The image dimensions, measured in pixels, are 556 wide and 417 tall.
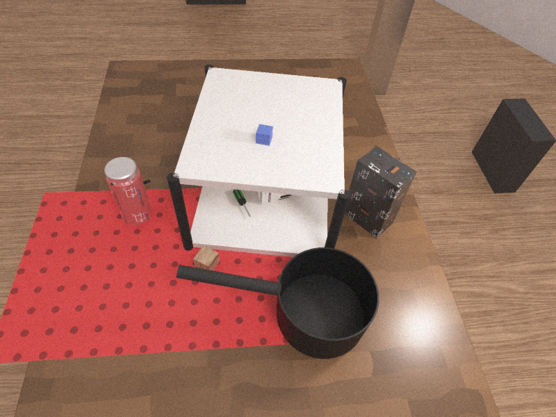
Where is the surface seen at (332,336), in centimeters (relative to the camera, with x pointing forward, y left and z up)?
(72.5, -9.7, -22.8)

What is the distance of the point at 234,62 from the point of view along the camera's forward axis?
4.060 feet

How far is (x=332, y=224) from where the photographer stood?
2.353ft

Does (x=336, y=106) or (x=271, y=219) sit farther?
(x=271, y=219)

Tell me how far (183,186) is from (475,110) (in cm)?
185.4

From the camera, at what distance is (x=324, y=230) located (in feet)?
2.798

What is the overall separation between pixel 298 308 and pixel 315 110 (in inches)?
14.92

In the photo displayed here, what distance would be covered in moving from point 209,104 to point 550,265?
151.9cm

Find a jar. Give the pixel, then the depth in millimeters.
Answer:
[128,190], 764 millimeters

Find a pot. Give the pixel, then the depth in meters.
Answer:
[313, 299], 0.768 meters

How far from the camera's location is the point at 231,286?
671 millimetres

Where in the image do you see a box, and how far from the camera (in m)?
(378, 190), 0.779 m

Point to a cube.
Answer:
[264,134]

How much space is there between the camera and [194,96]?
1.127 metres

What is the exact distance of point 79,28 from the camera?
248.9 centimetres

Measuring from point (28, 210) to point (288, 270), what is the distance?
137.5cm

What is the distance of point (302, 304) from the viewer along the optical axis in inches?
29.95

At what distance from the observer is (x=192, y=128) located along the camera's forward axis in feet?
2.418

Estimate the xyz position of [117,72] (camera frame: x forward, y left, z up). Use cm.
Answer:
(117.8, 46.3, 39.3)

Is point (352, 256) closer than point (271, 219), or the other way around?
point (352, 256)

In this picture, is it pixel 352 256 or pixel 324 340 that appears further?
pixel 352 256
